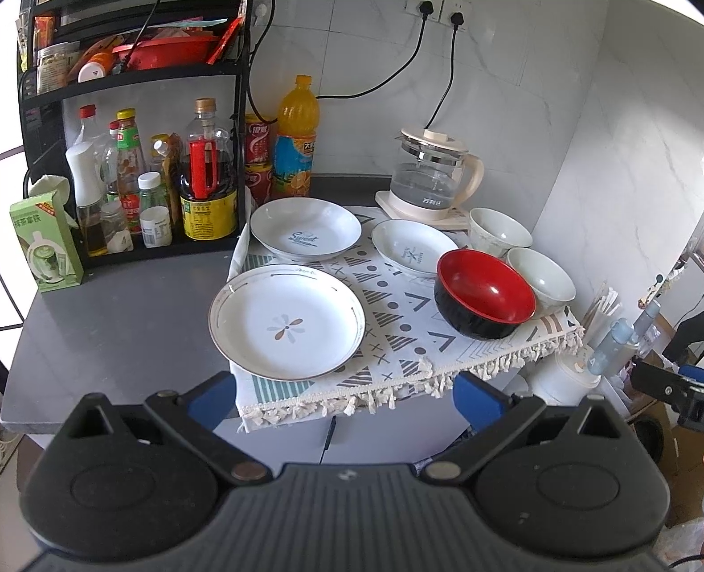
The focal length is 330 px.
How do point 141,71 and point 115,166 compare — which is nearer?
point 141,71

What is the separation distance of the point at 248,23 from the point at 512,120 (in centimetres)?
78.2

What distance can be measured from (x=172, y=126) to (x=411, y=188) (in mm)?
502

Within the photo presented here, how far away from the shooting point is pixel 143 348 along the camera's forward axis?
1.205 feet

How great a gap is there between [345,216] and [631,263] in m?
0.972

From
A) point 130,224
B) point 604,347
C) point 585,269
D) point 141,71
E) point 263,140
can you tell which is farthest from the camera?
point 585,269

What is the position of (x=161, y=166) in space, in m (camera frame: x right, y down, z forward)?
(-0.309, -0.197, 0.452)

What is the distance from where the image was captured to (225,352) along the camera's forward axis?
13.88 inches

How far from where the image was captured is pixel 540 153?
3.119ft

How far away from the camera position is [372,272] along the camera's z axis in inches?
21.96

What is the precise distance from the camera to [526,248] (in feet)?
1.926

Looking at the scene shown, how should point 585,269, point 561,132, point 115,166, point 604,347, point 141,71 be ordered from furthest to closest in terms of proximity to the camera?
point 585,269 → point 561,132 → point 604,347 → point 115,166 → point 141,71

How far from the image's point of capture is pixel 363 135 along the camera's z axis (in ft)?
2.359

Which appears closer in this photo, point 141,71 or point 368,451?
point 141,71

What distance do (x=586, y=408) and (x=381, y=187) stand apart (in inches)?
30.56

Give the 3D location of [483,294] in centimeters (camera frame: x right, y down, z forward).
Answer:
(21.9, 1.2, 52.4)

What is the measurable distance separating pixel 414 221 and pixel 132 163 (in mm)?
539

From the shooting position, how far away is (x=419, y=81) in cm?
66.2

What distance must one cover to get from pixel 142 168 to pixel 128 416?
52.3cm

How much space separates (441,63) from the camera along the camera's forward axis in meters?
0.642

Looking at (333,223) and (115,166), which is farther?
(333,223)

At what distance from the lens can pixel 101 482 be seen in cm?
4.3

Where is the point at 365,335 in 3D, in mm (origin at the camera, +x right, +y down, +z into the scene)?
(18, 67, 446)
